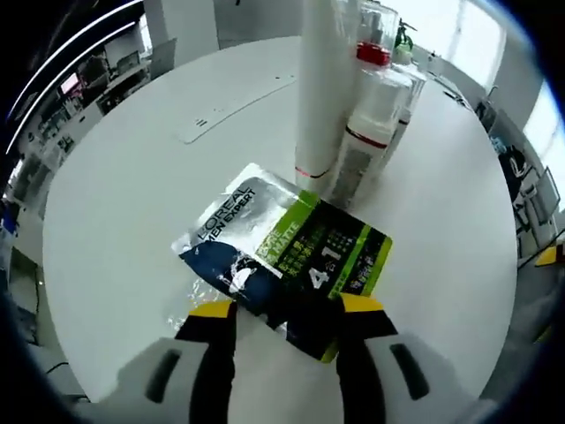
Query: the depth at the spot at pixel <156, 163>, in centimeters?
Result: about 19.8 centimeters
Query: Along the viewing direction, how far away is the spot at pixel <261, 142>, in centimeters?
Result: about 20.7 centimeters
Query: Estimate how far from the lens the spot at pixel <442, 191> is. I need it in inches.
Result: about 7.0 inches
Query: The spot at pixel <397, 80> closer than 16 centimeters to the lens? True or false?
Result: true
